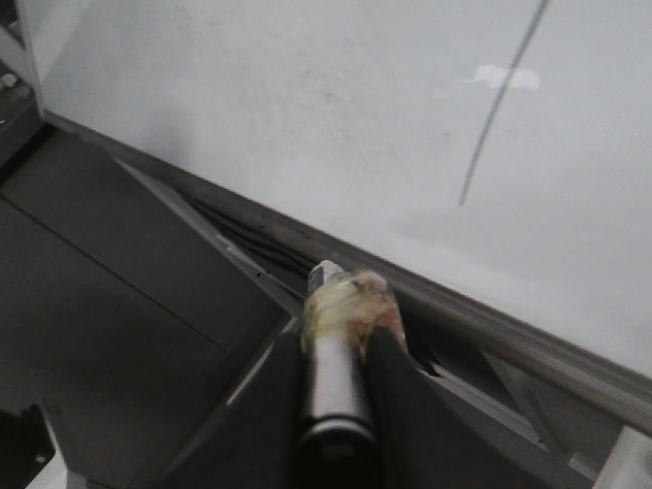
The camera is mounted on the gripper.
Question: What is the depth value of point (x=131, y=371)?
A. 643 millimeters
B. 1184 millimeters
Answer: B.

Question: What's the distance to point (x=257, y=171) from the camera position?
A. 164 millimeters
B. 336 millimeters
C. 39 millimeters
D. 80 millimeters
Answer: B.

Question: What is the depth separation between point (x=622, y=265) and point (x=8, y=395), the farther of the two?
A. 591 millimeters
B. 857 millimeters
C. 1243 millimeters
Answer: B.

Question: From the camera's point of view, is point (x=258, y=52) more than 170 millimeters away?
A. No
B. Yes
Answer: B.

Question: What's the z-distance of point (x=73, y=312) from the camera?
A. 1050 millimeters
B. 1934 millimeters
C. 6557 millimeters
D. 3561 millimeters
Answer: A.

Question: So how far away from us is point (x=206, y=453) in this picture?
A. 106 millimeters
B. 70 millimeters
Answer: B.

Question: Judging from the image, how far is point (x=206, y=453) from point (x=257, y=171)?
A. 278 millimeters
B. 184 millimeters
Answer: A.

Question: Tell me how far it is between point (x=258, y=52) and point (x=73, y=312).
A. 571 millimeters
B. 1491 millimeters
C. 923 millimeters
D. 353 millimeters
Answer: C.

